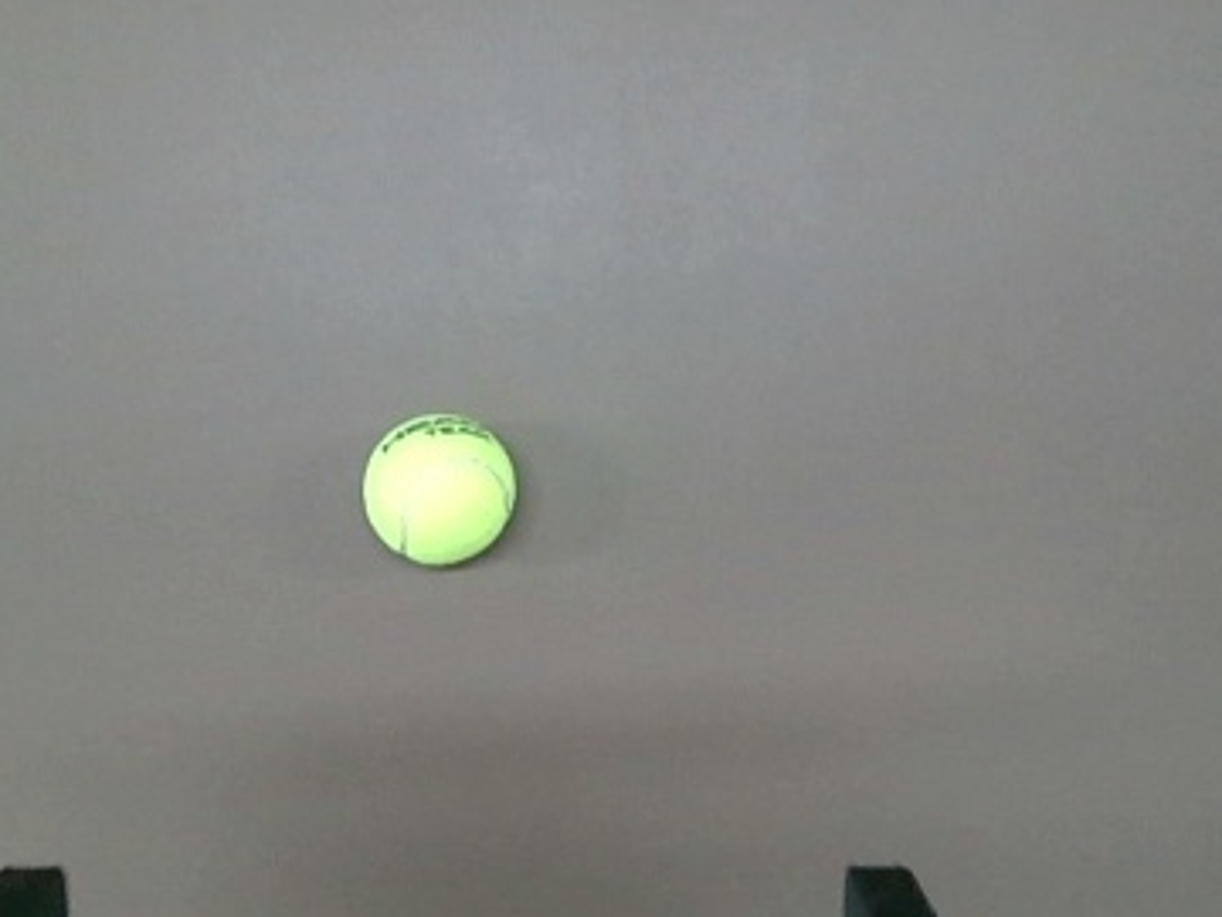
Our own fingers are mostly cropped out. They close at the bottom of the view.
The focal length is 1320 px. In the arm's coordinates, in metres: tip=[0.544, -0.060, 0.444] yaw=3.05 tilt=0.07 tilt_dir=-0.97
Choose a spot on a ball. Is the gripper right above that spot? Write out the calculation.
Ball: pixel (442, 490)
Spot straight below the gripper: (565, 490)
Offset right in the image ~ -0.050 m
Offset up in the image ~ 0.006 m
Image right, in the arm's axes = (cos(yaw), sin(yaw)) = (cos(3.05), sin(3.05)) = (-0.996, 0.091)
Image up, in the arm's axes = (-sin(yaw), cos(yaw)) = (-0.091, -0.996)
Move = offset right * image right + offset up * image up = -0.050 * (-0.996, 0.091) + 0.006 * (-0.091, -0.996) = (0.049, -0.011) m
Goal = tip + move = (0.544, -0.060) + (0.049, -0.011) = (0.593, -0.071) m
Length of the move = sqrt(0.049**2 + (-0.011)**2) = 0.050 m
Lined up (within 0.02 m)? 0.050 >= 0.02, so no
